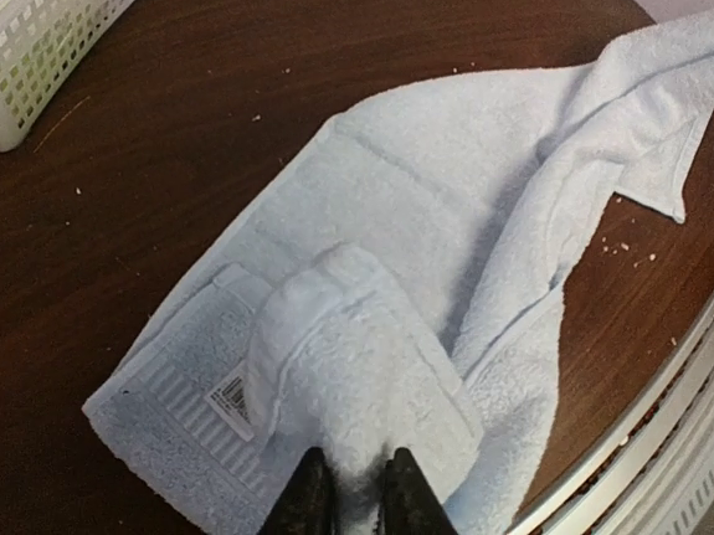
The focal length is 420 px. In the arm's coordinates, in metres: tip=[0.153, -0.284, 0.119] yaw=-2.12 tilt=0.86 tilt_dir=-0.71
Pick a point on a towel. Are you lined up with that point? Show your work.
Towel: pixel (405, 214)
Going straight down, the gripper lands at: (357, 466)
Gap right in the image ≈ 0.046 m
Gap up in the image ≈ 0.129 m
Image right, in the arm's axes = (cos(yaw), sin(yaw)) = (cos(-2.12), sin(-2.12)) = (-0.522, -0.853)
Image up, in the arm's axes = (-sin(yaw), cos(yaw)) = (0.853, -0.522)
Move = gap right * image right + gap up * image up = 0.046 * (-0.522, -0.853) + 0.129 * (0.853, -0.522) = (0.086, -0.107) m
Target = tip + move = (0.153, -0.284) + (0.086, -0.107) = (0.239, -0.391) m
Distance to move = sqrt(0.086^2 + (-0.107)^2) = 0.137 m
Lined up (within 0.02 m)? 0.137 >= 0.02, so no
